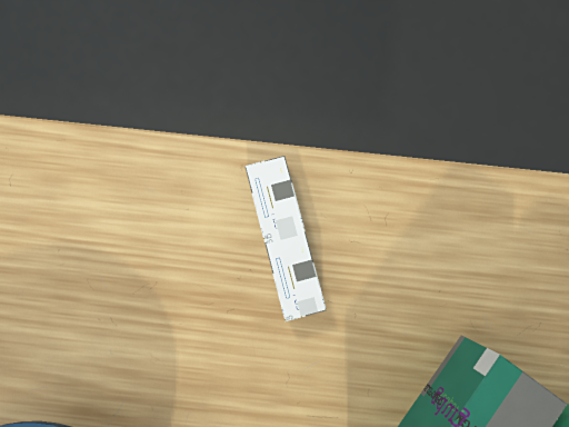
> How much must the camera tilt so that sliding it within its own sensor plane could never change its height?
5°.
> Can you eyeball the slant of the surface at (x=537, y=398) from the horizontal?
0°.
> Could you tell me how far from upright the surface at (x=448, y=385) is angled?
0°.
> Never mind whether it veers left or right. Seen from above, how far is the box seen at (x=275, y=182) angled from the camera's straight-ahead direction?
14°.
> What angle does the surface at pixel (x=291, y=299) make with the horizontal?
0°.
